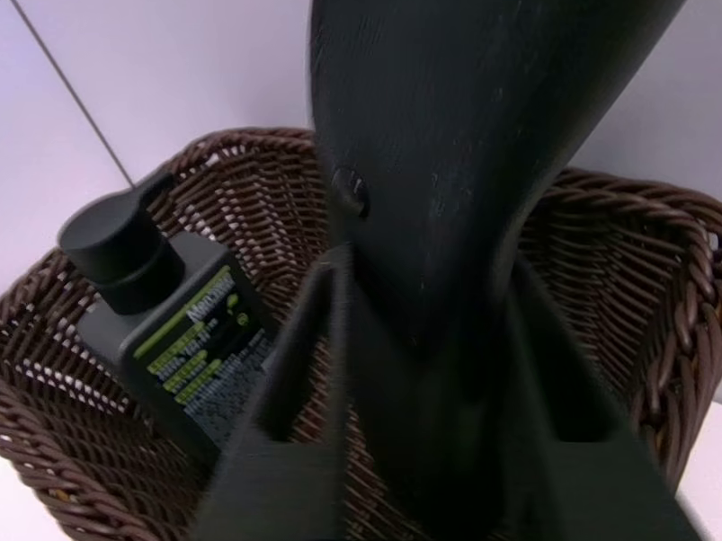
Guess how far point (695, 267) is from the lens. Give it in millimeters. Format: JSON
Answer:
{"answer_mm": 205}
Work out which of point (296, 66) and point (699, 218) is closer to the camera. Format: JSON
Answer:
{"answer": "point (699, 218)"}
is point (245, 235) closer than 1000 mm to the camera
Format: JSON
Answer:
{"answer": true}
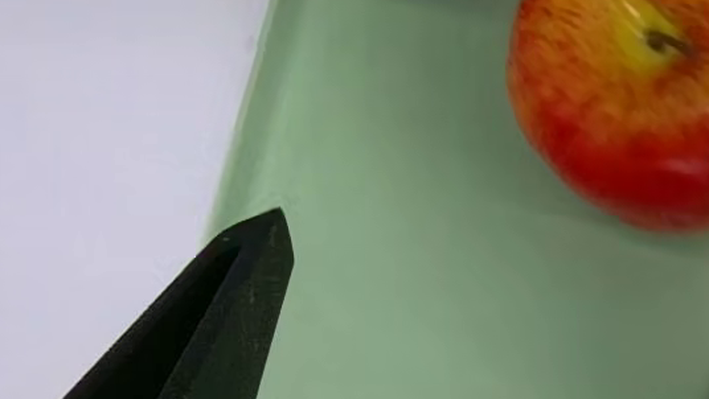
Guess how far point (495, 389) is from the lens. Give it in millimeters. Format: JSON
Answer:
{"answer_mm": 262}
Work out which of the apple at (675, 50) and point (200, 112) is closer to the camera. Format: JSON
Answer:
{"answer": "apple at (675, 50)"}
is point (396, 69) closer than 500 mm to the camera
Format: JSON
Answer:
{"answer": true}
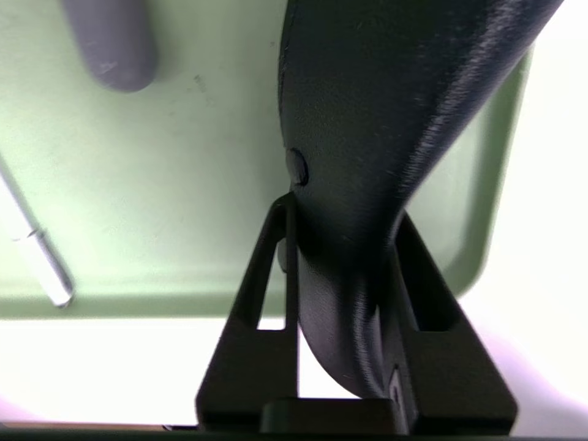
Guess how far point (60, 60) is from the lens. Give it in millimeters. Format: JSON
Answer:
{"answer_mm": 149}
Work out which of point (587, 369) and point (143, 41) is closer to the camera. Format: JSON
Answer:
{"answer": "point (143, 41)"}
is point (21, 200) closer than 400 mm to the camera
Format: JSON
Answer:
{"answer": true}
